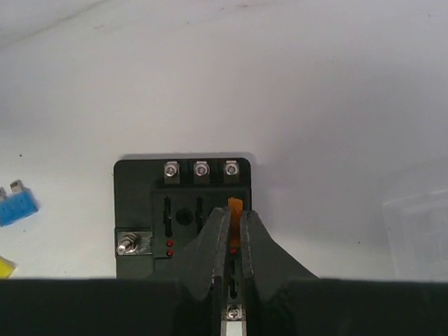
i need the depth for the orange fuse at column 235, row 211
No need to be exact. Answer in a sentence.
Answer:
From the viewpoint of this photo, the orange fuse at column 235, row 211 is 14 cm away.
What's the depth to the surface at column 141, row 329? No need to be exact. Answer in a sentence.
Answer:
In this image, the depth of the surface at column 141, row 329 is roughly 3 cm.
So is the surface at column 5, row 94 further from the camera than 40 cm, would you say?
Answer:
No.
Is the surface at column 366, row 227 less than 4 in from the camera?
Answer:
No.
